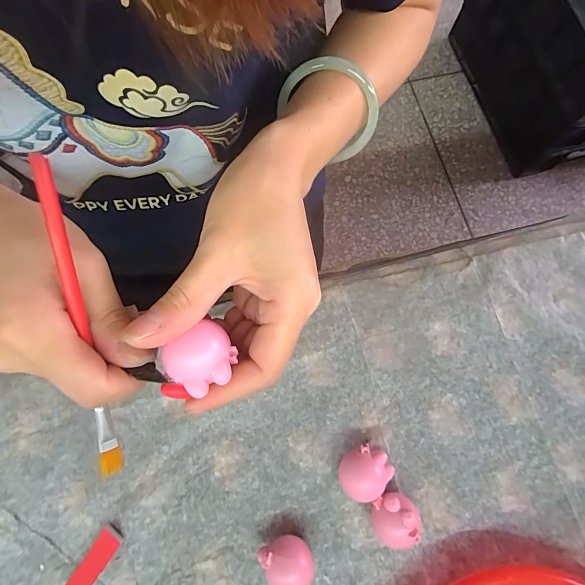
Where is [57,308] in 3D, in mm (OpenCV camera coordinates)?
(-92, 6, 140)

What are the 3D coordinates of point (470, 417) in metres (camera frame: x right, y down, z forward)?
(0.124, 0.087, 0.258)

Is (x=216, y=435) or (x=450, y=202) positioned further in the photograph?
(x=450, y=202)

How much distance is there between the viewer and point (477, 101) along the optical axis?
1255 millimetres

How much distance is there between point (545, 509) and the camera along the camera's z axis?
24.9 centimetres

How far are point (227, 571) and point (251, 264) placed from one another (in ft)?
0.678

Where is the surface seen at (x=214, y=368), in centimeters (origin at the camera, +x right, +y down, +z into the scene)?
(-3.2, 3.1, 14.9)

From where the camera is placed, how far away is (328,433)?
9.85 inches

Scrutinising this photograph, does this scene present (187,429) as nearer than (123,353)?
No

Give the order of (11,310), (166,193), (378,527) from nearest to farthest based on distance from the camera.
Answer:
(11,310), (378,527), (166,193)

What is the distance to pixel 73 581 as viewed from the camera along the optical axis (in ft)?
0.735

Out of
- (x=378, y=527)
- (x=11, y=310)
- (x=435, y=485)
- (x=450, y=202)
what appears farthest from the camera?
(x=450, y=202)

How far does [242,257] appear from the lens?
0.150m

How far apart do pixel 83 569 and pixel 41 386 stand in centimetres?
11.7

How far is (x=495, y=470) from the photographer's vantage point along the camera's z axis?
0.251 metres

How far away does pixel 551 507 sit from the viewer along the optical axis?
24.9 cm

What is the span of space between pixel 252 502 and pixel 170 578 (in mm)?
66

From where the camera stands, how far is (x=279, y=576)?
8.39 inches

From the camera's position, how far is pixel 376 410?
0.255 meters

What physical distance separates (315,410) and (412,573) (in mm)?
115

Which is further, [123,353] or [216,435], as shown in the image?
[216,435]

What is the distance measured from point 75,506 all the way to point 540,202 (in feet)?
4.531

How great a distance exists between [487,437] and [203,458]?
195mm
